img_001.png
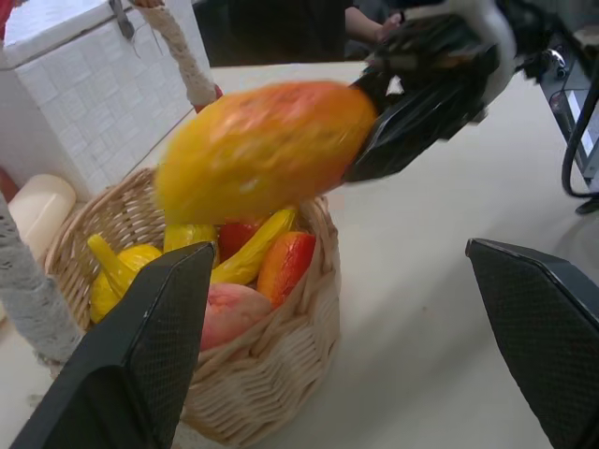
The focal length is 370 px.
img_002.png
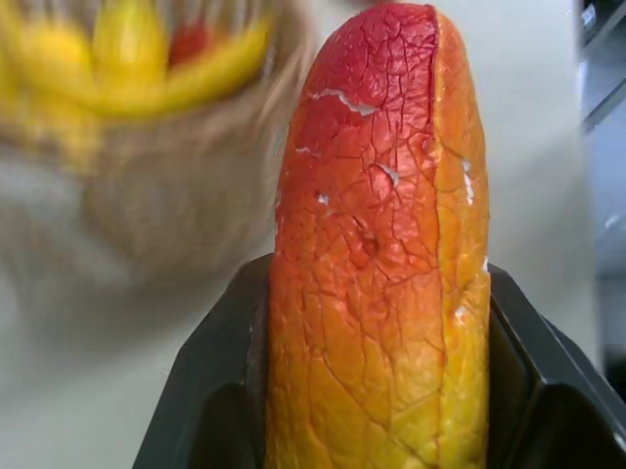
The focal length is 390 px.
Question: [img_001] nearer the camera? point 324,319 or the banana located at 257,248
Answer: point 324,319

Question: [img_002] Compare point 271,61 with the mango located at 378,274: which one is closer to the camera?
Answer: the mango located at 378,274

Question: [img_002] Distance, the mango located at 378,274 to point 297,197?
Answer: approximately 19 mm

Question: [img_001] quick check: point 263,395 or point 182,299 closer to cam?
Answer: point 182,299

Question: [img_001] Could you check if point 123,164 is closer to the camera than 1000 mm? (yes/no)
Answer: yes

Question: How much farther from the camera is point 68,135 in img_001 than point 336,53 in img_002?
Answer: 368 mm

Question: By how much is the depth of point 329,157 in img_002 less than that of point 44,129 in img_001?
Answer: 363 mm

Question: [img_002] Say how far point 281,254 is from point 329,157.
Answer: approximately 18 mm

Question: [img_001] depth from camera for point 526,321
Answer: approximately 77 mm

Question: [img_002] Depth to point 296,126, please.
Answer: approximately 73 mm

